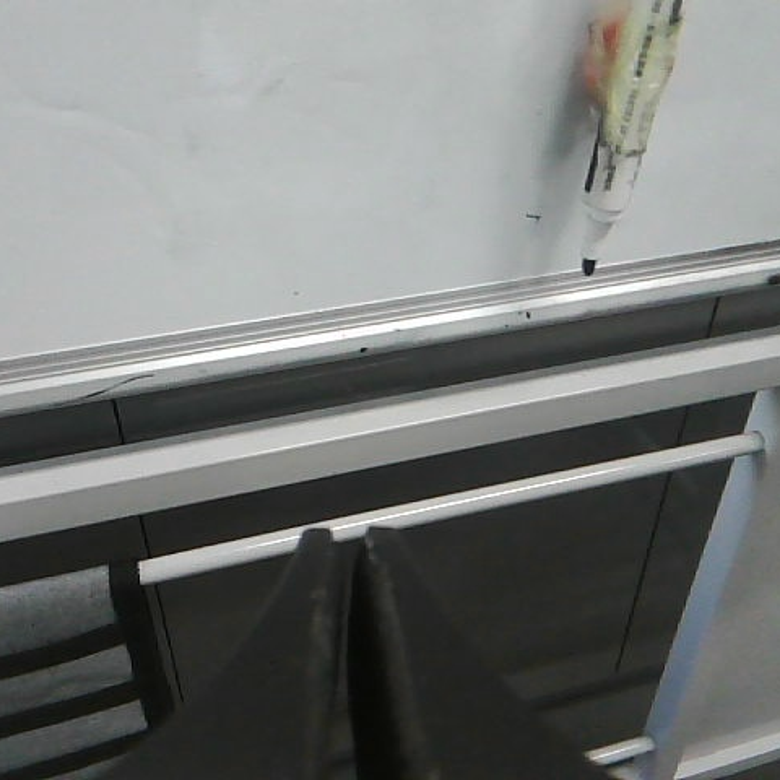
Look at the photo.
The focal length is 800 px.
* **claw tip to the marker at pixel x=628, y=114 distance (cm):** 18
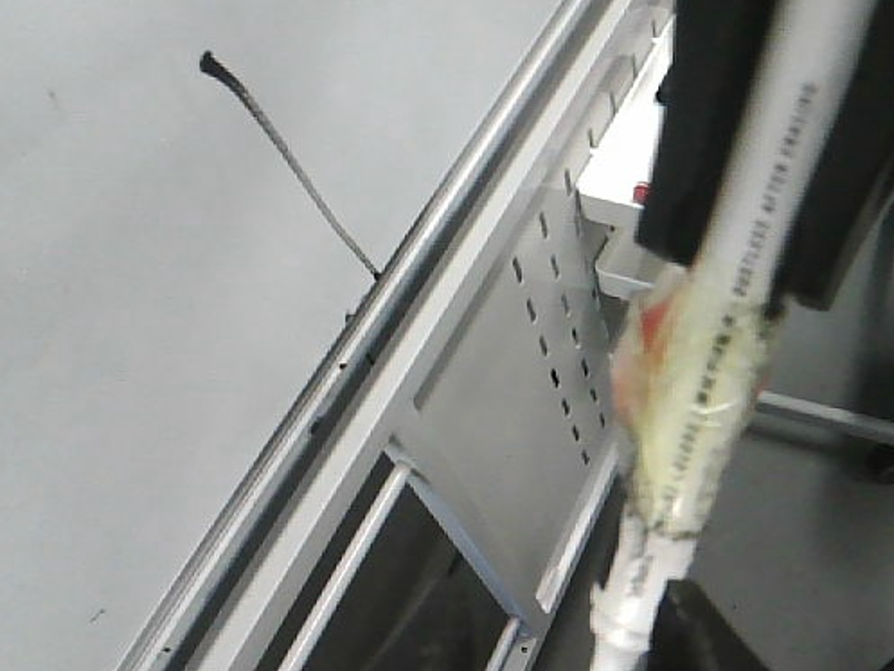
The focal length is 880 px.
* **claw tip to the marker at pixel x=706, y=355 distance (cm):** 5
